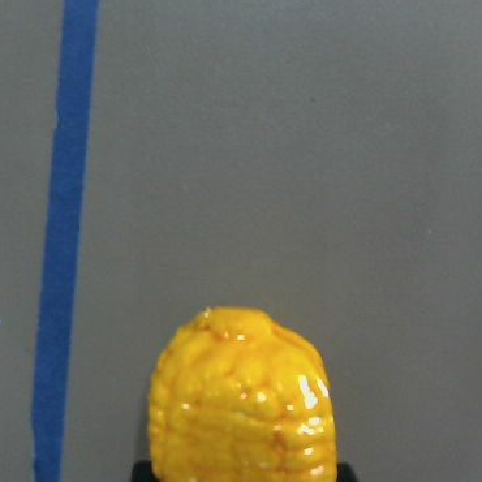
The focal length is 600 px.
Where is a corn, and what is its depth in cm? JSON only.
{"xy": [239, 400], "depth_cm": 13.6}
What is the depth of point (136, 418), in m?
0.182
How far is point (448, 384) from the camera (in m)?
0.179
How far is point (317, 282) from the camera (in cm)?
17.9
